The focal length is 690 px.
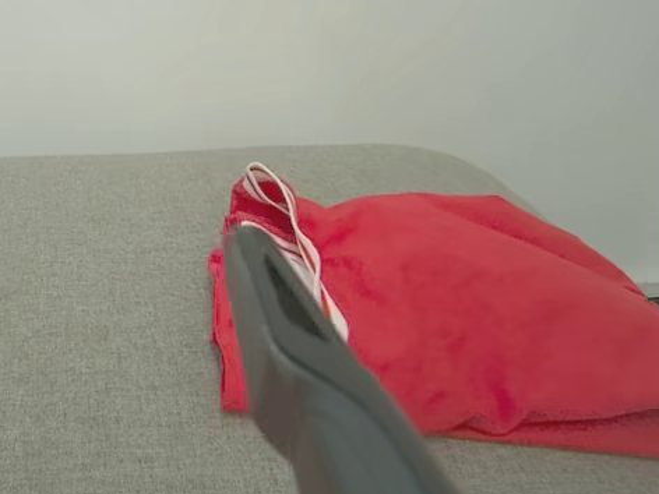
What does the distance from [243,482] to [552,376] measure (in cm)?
13.6

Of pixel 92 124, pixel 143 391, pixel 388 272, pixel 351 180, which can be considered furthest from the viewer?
pixel 92 124

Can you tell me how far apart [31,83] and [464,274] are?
1.505 ft

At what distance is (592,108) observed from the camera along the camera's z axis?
0.82 m

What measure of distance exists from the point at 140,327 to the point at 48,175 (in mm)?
186

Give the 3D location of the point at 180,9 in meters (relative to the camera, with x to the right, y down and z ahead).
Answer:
(-0.133, -0.223, 0.624)

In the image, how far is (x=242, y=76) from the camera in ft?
2.22

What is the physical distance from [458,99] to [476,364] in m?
0.50

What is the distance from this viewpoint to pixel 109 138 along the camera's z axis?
66.2cm

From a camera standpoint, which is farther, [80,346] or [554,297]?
[554,297]

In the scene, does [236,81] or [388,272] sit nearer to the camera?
[388,272]

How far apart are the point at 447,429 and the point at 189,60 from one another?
466 millimetres

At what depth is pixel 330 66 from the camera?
701mm

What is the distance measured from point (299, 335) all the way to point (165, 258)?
0.964ft

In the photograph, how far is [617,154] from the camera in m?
0.86

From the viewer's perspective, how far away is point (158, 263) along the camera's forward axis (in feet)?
1.21

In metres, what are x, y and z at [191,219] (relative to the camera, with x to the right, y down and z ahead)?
(-0.081, -0.017, 0.415)

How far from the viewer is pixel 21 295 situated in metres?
0.32

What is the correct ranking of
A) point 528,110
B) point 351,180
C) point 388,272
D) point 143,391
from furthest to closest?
point 528,110
point 351,180
point 388,272
point 143,391

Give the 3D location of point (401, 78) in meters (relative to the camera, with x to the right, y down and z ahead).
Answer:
(0.068, -0.169, 0.733)

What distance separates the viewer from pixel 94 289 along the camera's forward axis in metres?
0.34

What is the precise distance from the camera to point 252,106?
696mm

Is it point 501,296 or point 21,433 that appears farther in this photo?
point 501,296
